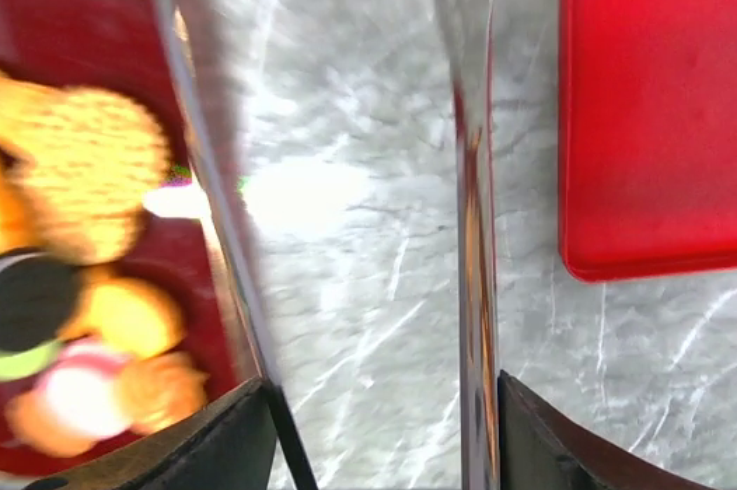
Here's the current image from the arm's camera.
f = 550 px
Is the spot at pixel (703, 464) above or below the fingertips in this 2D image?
below
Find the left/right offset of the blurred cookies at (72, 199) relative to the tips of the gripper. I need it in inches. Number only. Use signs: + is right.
-5.0
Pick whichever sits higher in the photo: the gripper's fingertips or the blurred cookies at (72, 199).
the blurred cookies at (72, 199)
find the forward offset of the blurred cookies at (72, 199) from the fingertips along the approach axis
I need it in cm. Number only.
9.4
